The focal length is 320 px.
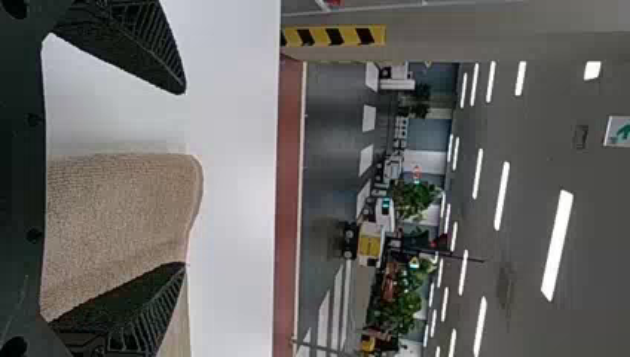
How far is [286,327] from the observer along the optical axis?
335.7 cm

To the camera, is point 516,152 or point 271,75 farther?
point 516,152

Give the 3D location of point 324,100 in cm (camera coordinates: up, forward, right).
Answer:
(92.7, 389.2, 11.5)

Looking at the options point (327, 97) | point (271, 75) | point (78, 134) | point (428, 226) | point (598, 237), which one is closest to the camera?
point (78, 134)

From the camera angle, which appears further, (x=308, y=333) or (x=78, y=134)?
(x=308, y=333)

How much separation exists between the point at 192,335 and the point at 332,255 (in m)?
4.702

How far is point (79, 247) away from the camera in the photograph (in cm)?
22.1

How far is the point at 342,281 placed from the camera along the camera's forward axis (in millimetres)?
5877

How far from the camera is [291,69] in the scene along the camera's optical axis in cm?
280.3

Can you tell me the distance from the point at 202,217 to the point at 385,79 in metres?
8.843

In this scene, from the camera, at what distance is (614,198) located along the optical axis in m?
2.650

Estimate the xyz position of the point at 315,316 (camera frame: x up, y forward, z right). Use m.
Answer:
(-1.878, 4.339, 0.008)

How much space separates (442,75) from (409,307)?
8.381 metres

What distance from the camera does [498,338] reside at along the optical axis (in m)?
5.093

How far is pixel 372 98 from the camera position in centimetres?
744.2

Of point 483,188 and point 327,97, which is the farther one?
point 483,188

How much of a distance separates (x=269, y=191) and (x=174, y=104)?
0.824 feet

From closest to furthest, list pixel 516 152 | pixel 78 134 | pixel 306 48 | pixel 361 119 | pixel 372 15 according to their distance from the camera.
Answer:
1. pixel 78 134
2. pixel 372 15
3. pixel 306 48
4. pixel 516 152
5. pixel 361 119

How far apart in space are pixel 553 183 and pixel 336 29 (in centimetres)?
342.3

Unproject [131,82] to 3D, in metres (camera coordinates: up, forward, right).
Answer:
(0.076, 0.257, -0.148)

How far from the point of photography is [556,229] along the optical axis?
349.6 centimetres

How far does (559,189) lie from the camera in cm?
363.6

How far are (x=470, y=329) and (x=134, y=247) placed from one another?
805.5 centimetres
